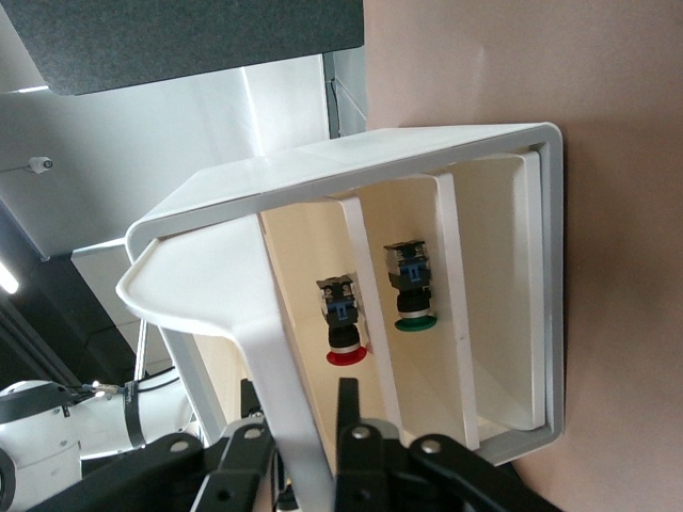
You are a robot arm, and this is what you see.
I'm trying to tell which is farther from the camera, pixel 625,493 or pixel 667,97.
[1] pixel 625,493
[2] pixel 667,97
1

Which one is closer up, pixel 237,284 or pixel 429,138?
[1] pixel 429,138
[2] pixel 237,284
2

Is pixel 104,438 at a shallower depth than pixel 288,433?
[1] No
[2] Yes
1

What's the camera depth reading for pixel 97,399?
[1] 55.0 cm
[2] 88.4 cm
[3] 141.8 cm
1

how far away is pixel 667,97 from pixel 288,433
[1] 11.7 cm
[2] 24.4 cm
2

